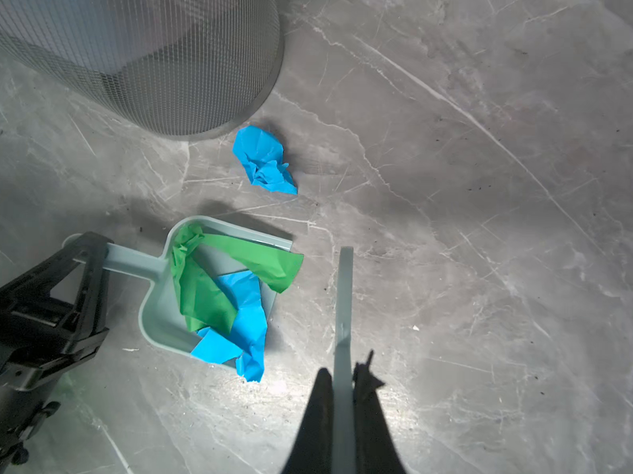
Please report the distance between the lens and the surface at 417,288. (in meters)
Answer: 0.268
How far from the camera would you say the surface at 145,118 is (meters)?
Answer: 0.281
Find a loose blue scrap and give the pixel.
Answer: 265,161
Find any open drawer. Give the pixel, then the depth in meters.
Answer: No open drawer visible.
